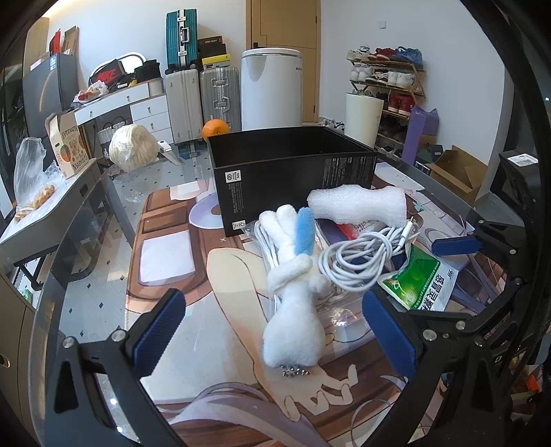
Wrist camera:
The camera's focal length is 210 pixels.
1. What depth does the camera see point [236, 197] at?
7.2 in
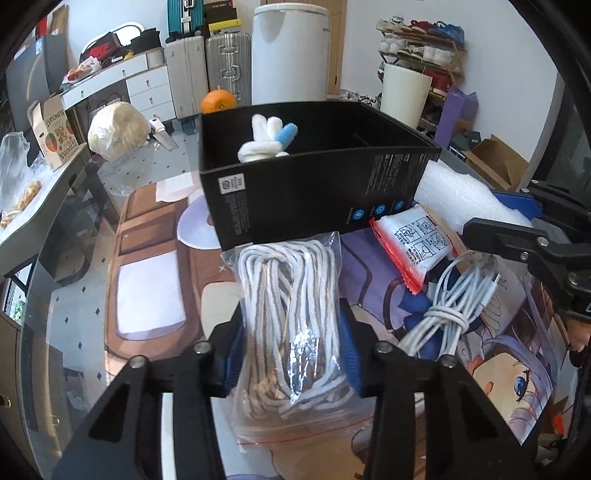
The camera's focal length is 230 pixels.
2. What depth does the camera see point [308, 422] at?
3.3 in
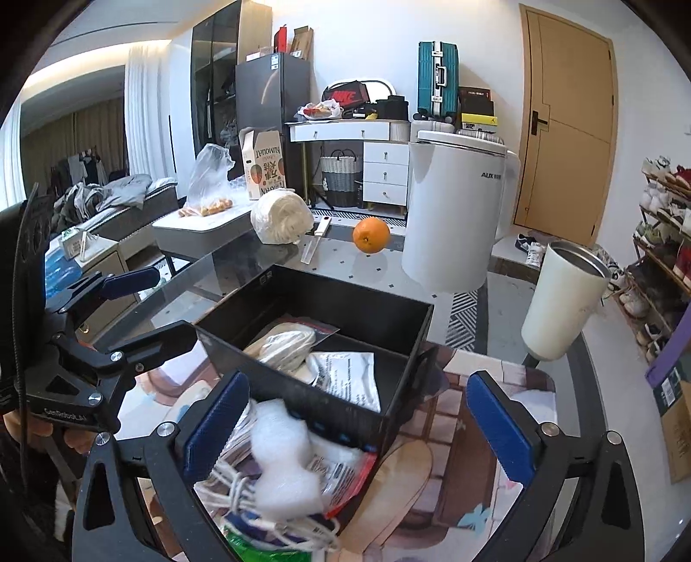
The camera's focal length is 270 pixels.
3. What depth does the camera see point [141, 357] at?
3.7 in
